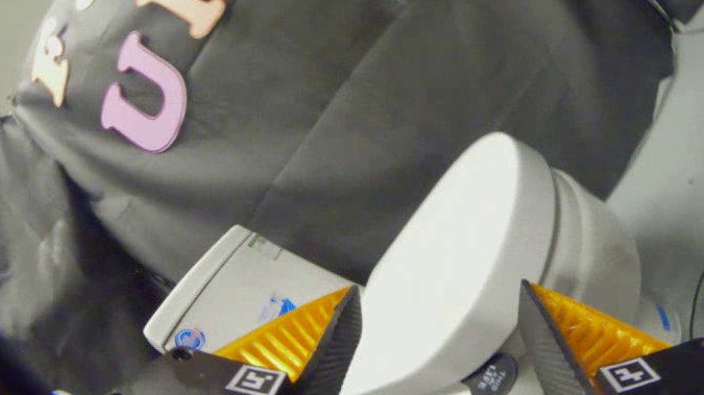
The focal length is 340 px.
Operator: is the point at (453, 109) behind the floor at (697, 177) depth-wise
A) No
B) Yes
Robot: B
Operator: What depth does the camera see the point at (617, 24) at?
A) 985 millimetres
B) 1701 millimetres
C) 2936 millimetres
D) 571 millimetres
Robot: D
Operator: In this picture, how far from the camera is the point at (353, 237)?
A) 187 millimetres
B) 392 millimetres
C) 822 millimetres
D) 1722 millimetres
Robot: C
